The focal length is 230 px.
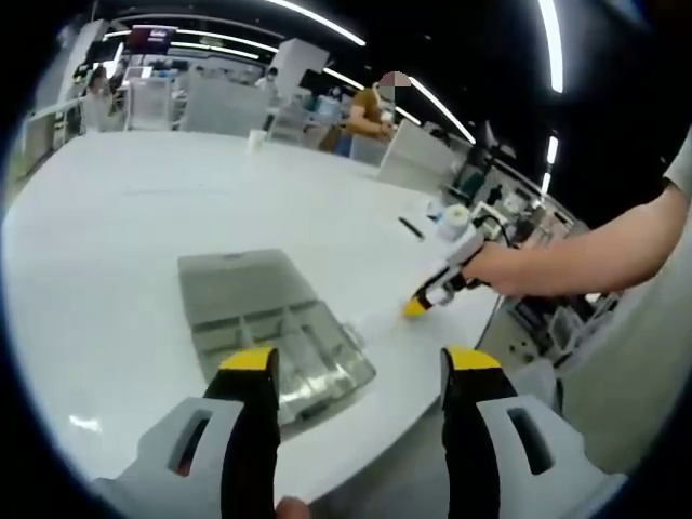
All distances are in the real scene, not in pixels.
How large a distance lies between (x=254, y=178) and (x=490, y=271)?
60.6cm

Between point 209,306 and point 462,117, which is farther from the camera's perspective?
point 462,117

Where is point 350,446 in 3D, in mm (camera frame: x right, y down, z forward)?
(-5, 204, 179)

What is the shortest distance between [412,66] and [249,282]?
523.0cm

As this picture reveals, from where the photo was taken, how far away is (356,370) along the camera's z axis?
21.9cm

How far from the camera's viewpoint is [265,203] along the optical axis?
1.634 ft

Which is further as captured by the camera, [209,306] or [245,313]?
[245,313]

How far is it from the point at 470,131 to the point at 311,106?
12.015 feet

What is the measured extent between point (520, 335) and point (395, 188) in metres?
2.55

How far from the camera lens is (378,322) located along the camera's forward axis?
35.3 cm

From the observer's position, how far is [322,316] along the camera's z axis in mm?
267

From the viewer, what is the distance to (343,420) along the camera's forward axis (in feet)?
0.67

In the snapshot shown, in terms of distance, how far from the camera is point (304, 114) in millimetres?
2608

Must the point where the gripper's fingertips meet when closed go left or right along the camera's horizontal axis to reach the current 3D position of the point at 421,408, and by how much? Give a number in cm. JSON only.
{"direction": "right", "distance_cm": 9.0}

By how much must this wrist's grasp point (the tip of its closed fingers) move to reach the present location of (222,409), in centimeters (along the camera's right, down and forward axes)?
(-4.1, 0.1, -7.2)

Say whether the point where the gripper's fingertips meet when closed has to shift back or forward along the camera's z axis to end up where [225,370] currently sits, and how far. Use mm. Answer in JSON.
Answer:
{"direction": "back", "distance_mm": 47}

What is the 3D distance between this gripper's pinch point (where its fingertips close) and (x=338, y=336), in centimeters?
13.4

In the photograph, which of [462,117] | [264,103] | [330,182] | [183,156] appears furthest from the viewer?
[462,117]

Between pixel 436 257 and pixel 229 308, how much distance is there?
59.1cm

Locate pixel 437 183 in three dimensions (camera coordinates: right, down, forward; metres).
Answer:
(0.613, -0.520, 1.600)

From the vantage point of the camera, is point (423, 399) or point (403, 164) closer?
point (423, 399)

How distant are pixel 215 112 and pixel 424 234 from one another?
3.764ft

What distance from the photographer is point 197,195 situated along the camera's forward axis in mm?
404

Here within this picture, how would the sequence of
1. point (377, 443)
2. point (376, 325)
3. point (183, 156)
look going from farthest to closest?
point (183, 156) → point (376, 325) → point (377, 443)

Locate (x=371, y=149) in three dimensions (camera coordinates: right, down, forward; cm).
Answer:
(11.3, -73.7, 153.6)

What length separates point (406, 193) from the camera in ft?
4.17

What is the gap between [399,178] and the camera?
1290 millimetres
